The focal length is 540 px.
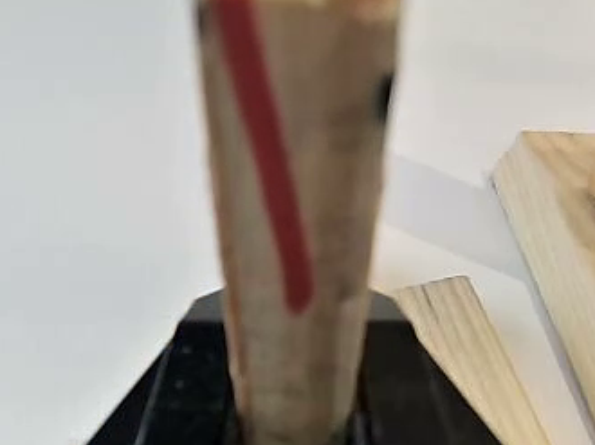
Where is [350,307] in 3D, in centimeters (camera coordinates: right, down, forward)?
(0.5, 0.8, 4.9)

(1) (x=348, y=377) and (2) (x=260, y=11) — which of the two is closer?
(2) (x=260, y=11)

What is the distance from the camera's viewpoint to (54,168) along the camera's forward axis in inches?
8.31

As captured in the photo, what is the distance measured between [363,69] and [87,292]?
16.0 centimetres

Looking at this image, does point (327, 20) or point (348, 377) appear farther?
point (348, 377)

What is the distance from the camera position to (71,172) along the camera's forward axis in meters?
0.211

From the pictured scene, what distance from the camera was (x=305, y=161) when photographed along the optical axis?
0.039 metres

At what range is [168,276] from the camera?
7.16 inches

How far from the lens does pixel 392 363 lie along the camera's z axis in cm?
6.4

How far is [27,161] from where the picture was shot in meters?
0.213

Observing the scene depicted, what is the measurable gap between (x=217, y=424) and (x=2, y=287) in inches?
5.62

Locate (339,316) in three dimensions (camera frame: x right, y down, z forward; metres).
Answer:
(0.004, 0.008, 0.049)

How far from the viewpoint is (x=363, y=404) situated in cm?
5.9

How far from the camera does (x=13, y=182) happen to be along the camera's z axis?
0.204 m

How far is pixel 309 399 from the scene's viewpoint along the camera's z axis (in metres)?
0.054

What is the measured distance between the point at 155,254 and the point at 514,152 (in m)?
0.138

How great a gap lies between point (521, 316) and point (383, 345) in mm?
132

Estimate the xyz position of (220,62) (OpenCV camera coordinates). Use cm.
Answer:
(-0.5, -1.0, 3.6)

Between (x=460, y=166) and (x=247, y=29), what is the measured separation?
0.209 meters
